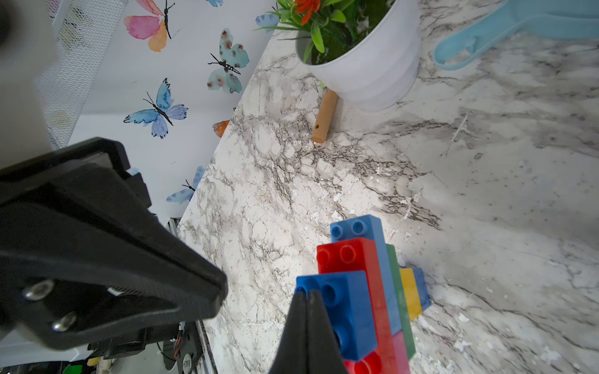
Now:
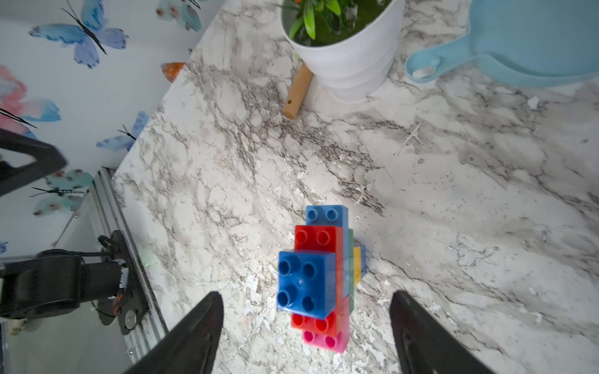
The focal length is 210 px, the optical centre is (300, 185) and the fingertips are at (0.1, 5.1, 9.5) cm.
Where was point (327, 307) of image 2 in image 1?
[361, 344]
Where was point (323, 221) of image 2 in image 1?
[349, 237]
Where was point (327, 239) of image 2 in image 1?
[352, 255]
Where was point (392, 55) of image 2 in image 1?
[416, 52]
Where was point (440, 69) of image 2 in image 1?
[478, 47]
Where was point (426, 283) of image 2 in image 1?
[524, 317]
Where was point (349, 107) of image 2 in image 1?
[380, 118]
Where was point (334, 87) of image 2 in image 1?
[358, 99]
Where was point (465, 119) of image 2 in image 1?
[528, 95]
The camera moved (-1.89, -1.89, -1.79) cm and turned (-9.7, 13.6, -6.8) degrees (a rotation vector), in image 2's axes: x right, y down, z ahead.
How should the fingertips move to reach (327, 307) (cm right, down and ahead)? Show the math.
In image 1: (361, 344)
Lens distortion: small
With the camera's turn undone = (361, 344) rotated by (9.7, -13.6, 6.8) degrees = (291, 293)
Shift in x = 291 - 327 = -36 px
Pixels from centre = 291 - 300 = -9 px
Depth = (focal length × move right - pixels from centre × move ahead) / shift = (210 × (-1.89) - (-9) × (-1.79)) / (-36) = (-396.9 - 16.11) / (-36) = -413.01 / (-36) = 11.5 cm
Right of the camera ≈ 1.5 cm
Down from the camera ≈ 6.2 cm
From the fingertips = (right, down, depth) - fingertips = (1.5, 6.2, 11.5) - (0.1, 5.1, 9.5) = (1.4, 1.1, 2.0) cm
Would closing now pinch that exact spot? no
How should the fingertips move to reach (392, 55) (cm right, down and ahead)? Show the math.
In image 1: (416, 52)
Lens distortion: small
With the camera's turn undone = (416, 52) rotated by (9.7, -13.6, 6.8) degrees = (384, 27)
Shift in y = 27 - 55 = -28 px
Pixels from centre = 27 - 185 = -158 px
Depth = (focal length × move down - pixels from centre × move ahead) / shift = (210 × (-1.89) - (-158) × (-1.79)) / (-28) = (-396.9 - 282.82) / (-28) = -679.72 / (-28) = 24.3 cm
Right of the camera ≈ 10.6 cm
Down from the camera ≈ -14.1 cm
From the fingertips = (right, down, depth) - fingertips = (10.6, -14.1, 24.3) - (0.1, 5.1, 9.5) = (10.5, -19.2, 14.8) cm
Would closing now pinch that exact spot? no
